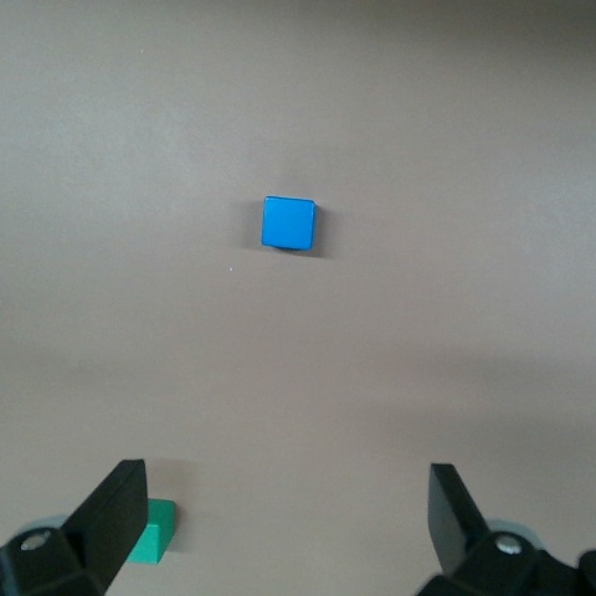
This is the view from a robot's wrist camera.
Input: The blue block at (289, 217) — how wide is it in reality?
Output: 4.9 cm
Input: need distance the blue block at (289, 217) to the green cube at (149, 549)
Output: 39.7 cm
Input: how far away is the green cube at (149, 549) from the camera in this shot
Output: 53.1 cm
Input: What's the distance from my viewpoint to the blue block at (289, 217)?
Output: 47.9 cm
